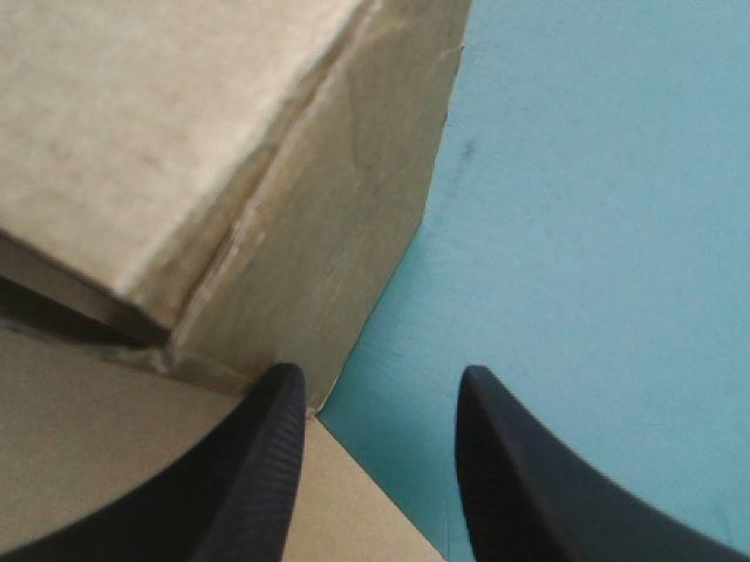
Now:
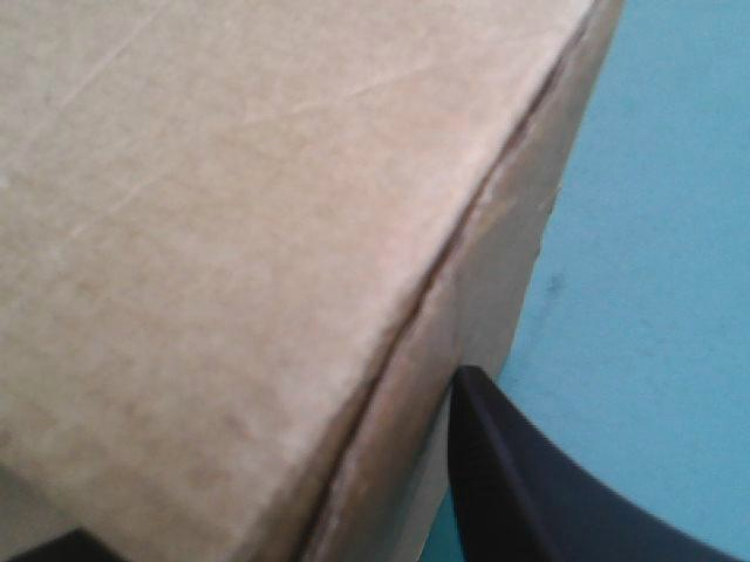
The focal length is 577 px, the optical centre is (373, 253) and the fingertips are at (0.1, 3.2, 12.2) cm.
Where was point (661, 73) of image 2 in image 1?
out of view
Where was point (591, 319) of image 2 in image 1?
[500, 180]
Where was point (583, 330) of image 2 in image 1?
[492, 190]
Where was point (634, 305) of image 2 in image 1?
[539, 167]
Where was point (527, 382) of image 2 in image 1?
[442, 235]
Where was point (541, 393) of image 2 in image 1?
[454, 245]
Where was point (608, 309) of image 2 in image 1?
[516, 172]
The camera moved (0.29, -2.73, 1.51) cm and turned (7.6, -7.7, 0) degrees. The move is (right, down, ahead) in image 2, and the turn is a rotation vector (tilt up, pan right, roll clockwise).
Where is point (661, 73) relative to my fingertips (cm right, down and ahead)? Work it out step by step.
In image 1: out of view, so can't triangulate
Depth by eye ≈ 29.5 cm
Right of the camera ≈ 14.5 cm
Down from the camera ≈ -9.1 cm
From the fingertips = (right, down, depth) − fingertips = (14.5, -9.1, 29.5) − (0.1, 3.2, 12.2) = (14.4, -12.3, 17.3) cm
If I closed now, would that point be between the fingertips? no
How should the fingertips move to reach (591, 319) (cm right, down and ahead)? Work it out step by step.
In image 1: (500, 180)
Lens distortion: small
Corrected for the turn = (500, 180) rotated by (-7.6, 7.7, 0) degrees = (583, 256)
Shift in y = 256 − 319 = -63 px
Pixels from centre = 256 − 253 = 3 px
Depth = (focal length × move down − pixels from centre × move ahead) / shift = (577 × (-2.73) − 3 × 1.51) / (-63) = (-1575.21 − 4.53) / (-63) = -1579.74 / (-63) = 25.1 cm
Right of the camera = (x − centre x) × depth / focal length = (591 − 373) × 25.1 / 577 = 9.5 cm
Down from the camera = (y − centre y) × depth / focal length = (319 − 253) × 25.1 / 577 = 2.9 cm
From the fingertips = (right, down, depth) − fingertips = (9.5, 2.9, 25.1) − (0.1, 3.2, 12.2) = (9.4, -0.3, 12.9) cm
If I closed now, would that point be between the fingertips? no
